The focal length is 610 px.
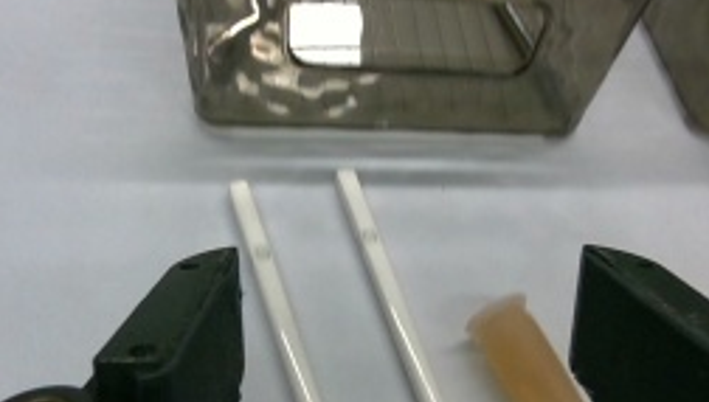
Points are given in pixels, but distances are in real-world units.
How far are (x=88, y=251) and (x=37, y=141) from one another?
0.05 meters

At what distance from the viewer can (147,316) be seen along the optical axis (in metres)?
0.08

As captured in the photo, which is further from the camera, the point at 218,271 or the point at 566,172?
the point at 566,172

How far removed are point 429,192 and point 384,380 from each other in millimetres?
75

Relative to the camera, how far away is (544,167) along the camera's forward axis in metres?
0.24

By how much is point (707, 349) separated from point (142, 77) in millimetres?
229

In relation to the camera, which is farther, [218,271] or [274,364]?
[274,364]

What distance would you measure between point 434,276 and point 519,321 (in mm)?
35

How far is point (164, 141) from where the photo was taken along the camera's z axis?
0.751ft

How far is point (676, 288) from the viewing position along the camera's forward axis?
0.282 feet

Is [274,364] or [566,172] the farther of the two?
[566,172]

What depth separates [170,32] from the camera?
0.880 feet

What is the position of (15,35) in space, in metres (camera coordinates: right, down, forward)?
(-0.140, -0.068, 0.259)

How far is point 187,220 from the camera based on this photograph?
8.22 inches

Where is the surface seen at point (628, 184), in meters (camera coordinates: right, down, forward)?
(0.106, -0.006, 0.236)

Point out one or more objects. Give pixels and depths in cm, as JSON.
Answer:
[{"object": "chopsticks", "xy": [403, 341], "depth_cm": 18.5}]

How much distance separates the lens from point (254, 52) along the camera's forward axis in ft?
0.67

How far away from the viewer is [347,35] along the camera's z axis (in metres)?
0.20
